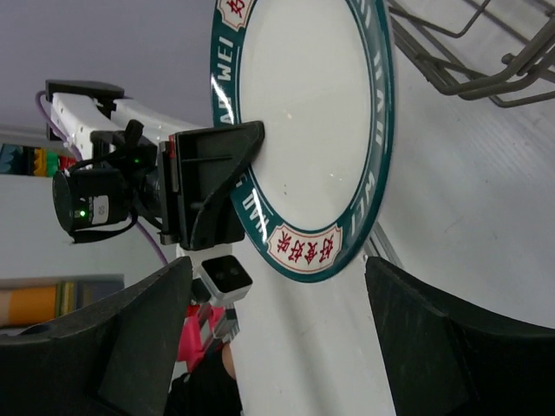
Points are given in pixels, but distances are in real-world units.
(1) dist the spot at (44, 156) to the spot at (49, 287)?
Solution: Straight line: 1.17 metres.
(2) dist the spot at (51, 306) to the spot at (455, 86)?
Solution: Straight line: 2.62 metres.
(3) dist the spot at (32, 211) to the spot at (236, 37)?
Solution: Straight line: 2.86 metres.
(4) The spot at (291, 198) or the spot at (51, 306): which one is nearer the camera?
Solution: the spot at (291, 198)
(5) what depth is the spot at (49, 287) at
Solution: Its depth is about 2.23 metres.
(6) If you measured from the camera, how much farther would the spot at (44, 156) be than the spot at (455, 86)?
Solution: About 2.57 metres.
